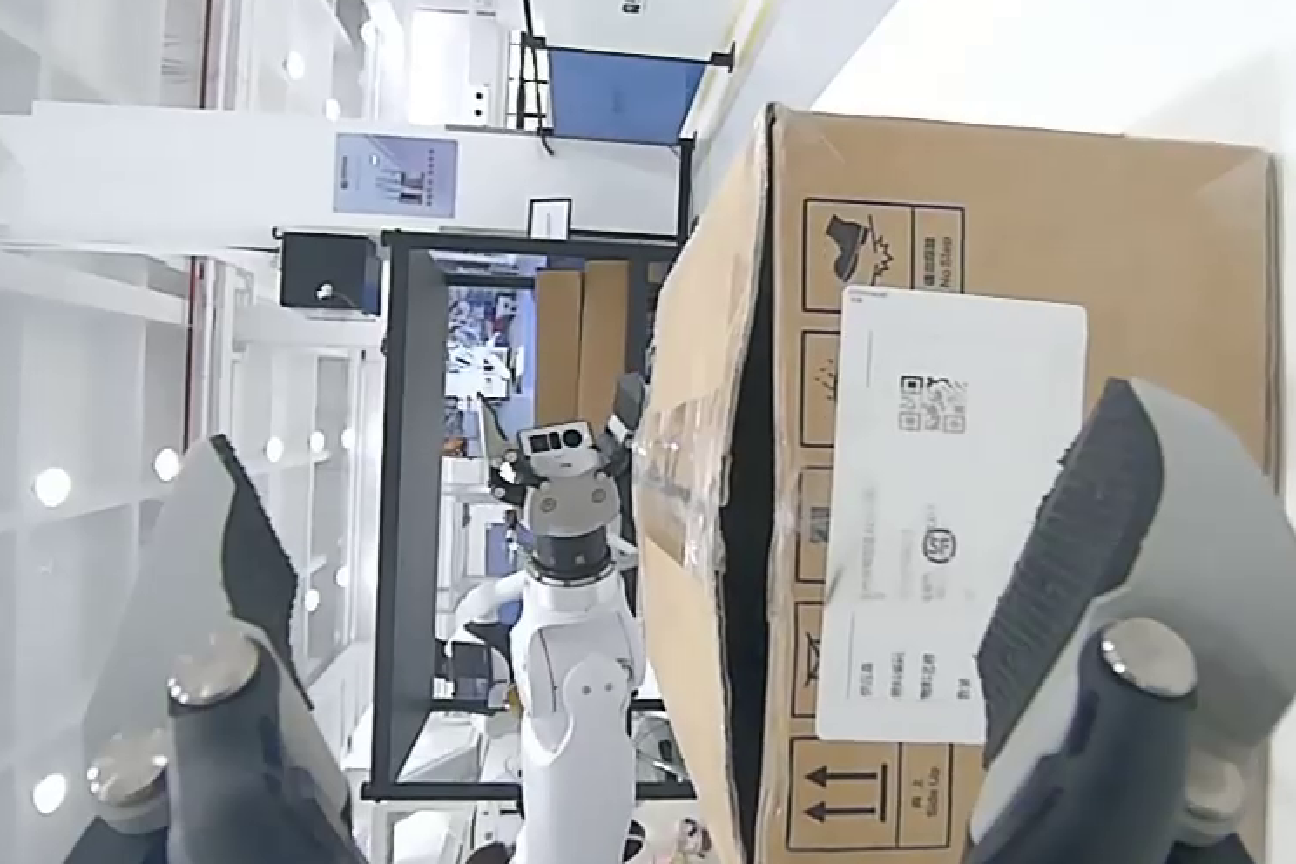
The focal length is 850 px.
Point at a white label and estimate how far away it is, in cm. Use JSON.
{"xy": [958, 392], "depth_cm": 27.4}
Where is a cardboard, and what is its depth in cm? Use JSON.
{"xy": [1159, 239], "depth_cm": 26.4}
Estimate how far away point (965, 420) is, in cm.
27.5
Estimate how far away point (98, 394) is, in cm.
465.2
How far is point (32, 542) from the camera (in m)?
4.143
